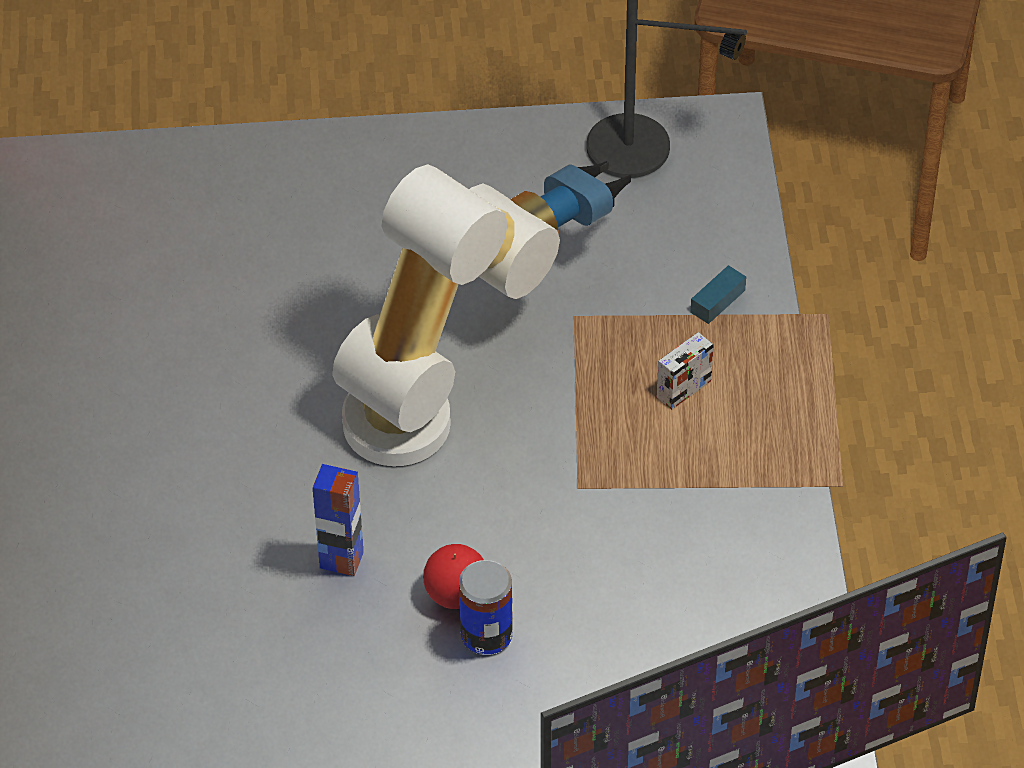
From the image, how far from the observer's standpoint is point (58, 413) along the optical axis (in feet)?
14.400

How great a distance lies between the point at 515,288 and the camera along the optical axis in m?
4.329

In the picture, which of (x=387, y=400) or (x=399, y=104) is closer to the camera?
(x=387, y=400)

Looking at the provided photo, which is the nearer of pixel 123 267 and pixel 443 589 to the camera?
pixel 443 589

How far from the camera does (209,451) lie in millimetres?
4346

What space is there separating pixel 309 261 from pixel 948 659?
46.63 inches

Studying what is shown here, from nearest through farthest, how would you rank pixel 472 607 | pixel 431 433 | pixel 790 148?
1. pixel 472 607
2. pixel 431 433
3. pixel 790 148

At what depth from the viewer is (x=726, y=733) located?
12.237 feet

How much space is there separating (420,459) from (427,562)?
0.210 meters

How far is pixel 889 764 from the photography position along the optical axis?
490.4 centimetres

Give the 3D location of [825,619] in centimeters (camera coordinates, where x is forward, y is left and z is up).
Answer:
(363.7, -34.9, -26.2)

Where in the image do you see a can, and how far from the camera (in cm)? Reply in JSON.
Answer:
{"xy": [486, 607], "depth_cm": 405.2}

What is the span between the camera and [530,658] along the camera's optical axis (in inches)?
162.77

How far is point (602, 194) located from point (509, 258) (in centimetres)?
19.6

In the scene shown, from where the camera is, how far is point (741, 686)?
366.5 cm

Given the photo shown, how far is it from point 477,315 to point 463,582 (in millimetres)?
550

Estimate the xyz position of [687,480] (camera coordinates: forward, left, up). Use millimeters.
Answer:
(4309, -232, -127)

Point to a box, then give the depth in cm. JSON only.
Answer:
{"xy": [338, 519], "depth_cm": 412.7}

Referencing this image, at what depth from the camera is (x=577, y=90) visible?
5789 mm
